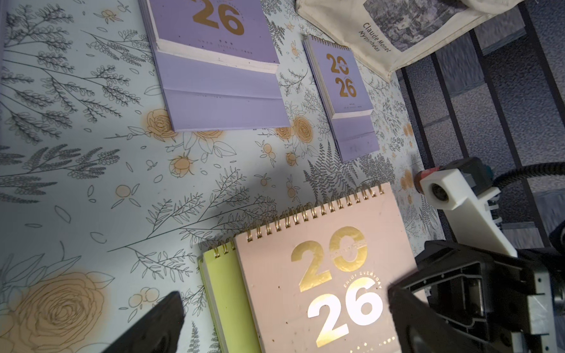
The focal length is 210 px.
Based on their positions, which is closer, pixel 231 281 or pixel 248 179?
pixel 231 281

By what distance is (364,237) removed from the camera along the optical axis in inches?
7.48

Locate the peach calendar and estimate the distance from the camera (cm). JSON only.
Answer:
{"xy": [325, 286], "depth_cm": 17.9}

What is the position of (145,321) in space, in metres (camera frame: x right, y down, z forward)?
(-0.048, 0.048, 0.077)

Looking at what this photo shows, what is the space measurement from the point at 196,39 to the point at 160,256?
0.20m

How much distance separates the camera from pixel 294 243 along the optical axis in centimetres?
17.8

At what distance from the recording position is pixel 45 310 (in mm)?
133

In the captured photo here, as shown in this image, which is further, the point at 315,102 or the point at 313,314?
the point at 315,102

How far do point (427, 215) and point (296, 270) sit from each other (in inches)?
21.39

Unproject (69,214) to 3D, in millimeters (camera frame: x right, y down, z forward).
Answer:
(-145, 25, 149)

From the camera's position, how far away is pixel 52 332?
0.13 metres

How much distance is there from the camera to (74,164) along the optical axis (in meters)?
0.16

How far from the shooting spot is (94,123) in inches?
6.64

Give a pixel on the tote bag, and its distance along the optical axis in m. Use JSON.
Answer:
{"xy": [341, 17], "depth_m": 0.416}

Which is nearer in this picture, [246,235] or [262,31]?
[246,235]

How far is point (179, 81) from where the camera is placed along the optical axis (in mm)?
217

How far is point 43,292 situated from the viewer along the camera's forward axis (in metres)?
0.13

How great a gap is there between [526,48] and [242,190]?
74.6 centimetres

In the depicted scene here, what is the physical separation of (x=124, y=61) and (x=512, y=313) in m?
0.38
